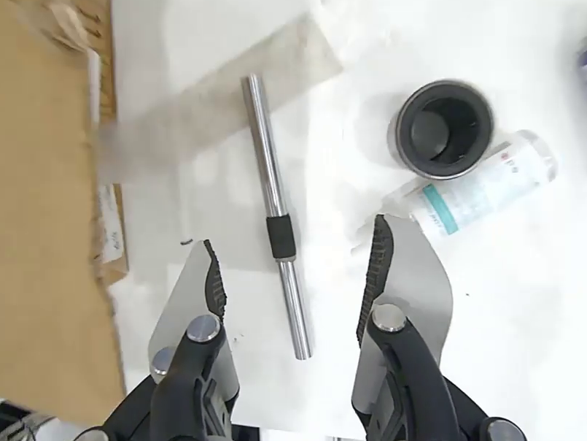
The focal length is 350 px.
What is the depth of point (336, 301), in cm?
30.2
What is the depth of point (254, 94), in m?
0.263
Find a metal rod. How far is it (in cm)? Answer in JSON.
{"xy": [273, 197], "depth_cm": 27.9}
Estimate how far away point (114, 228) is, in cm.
29.9
